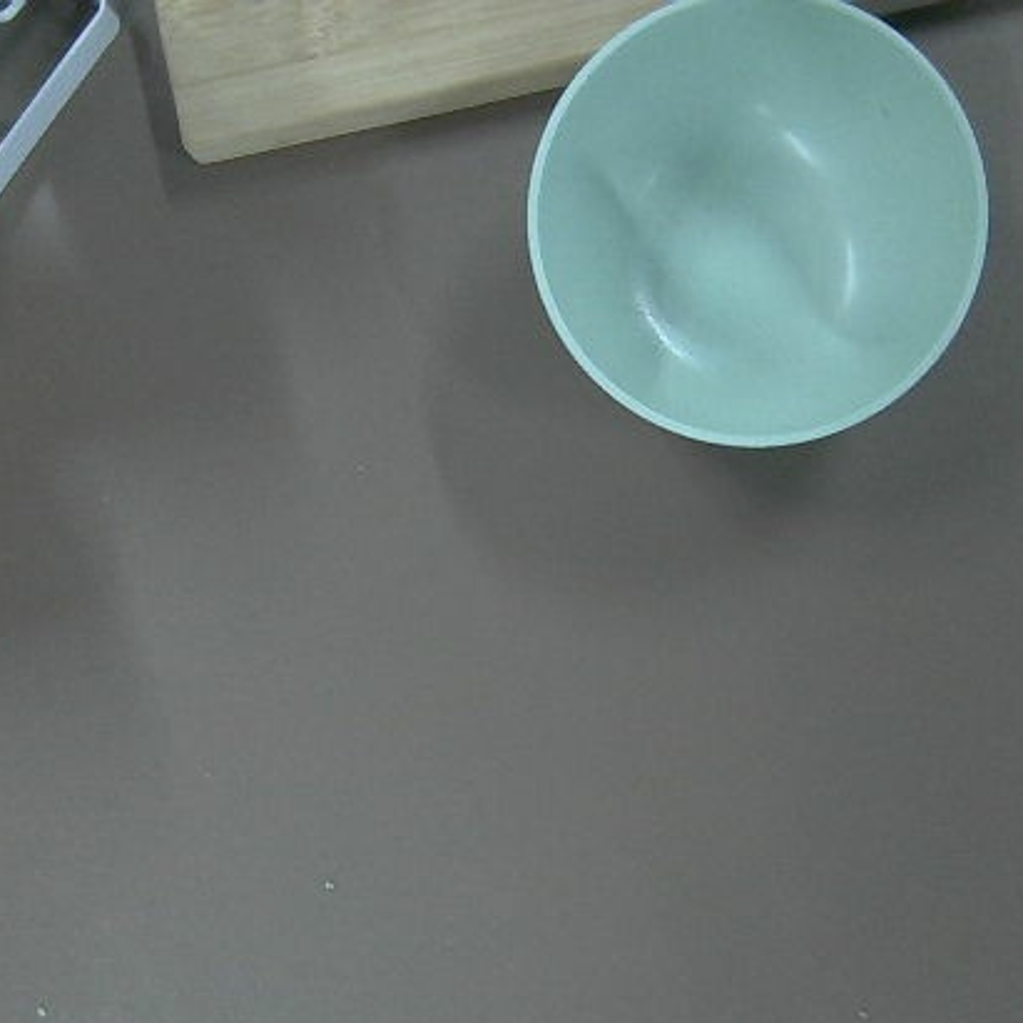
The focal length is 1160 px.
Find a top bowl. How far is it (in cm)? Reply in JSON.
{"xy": [757, 200], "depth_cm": 39.6}
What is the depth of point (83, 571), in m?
0.40
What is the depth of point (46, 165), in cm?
40.0
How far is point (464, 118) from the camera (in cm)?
39.7
